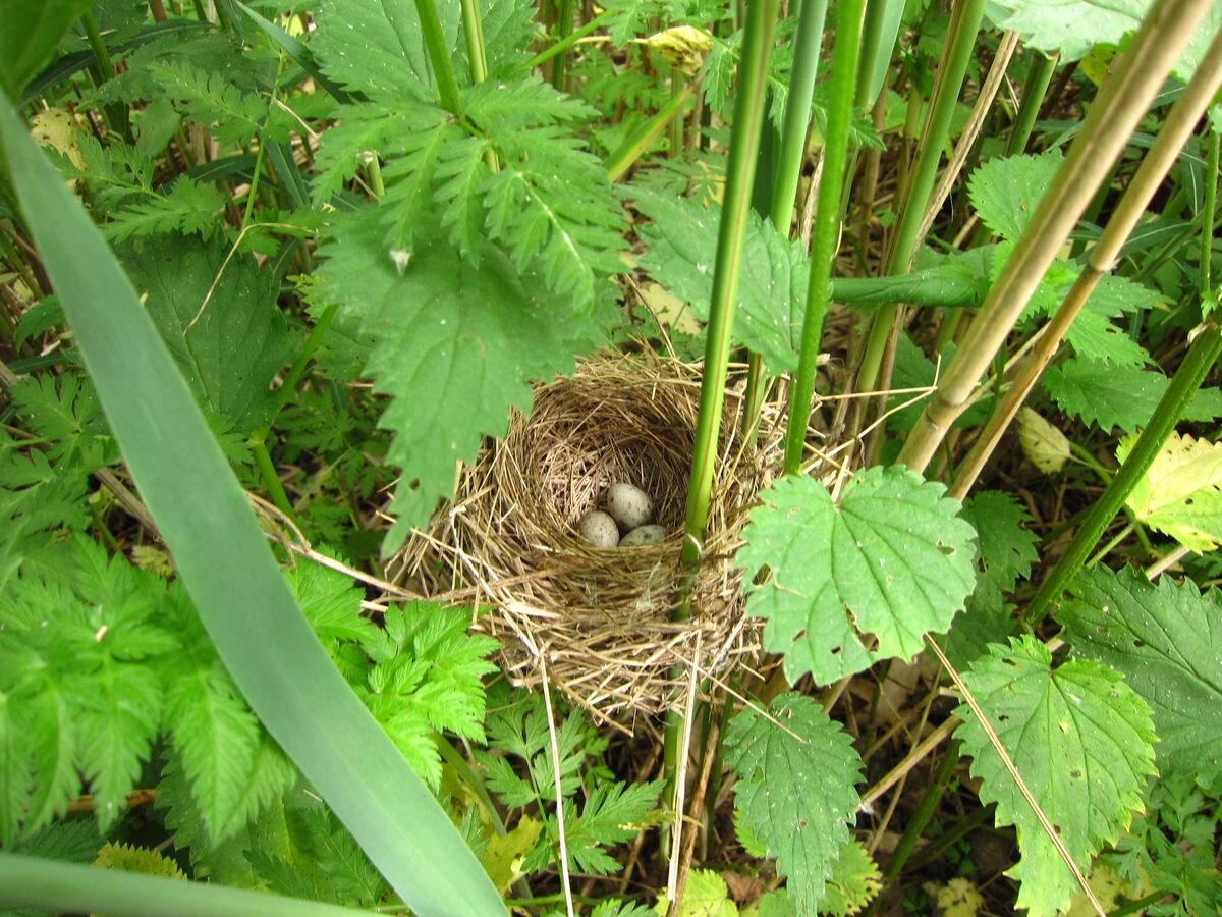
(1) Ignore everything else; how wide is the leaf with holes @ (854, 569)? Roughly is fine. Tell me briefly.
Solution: roughly 0.08 m
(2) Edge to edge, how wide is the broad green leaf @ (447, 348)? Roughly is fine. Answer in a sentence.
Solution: My estimate is 0.08 m.
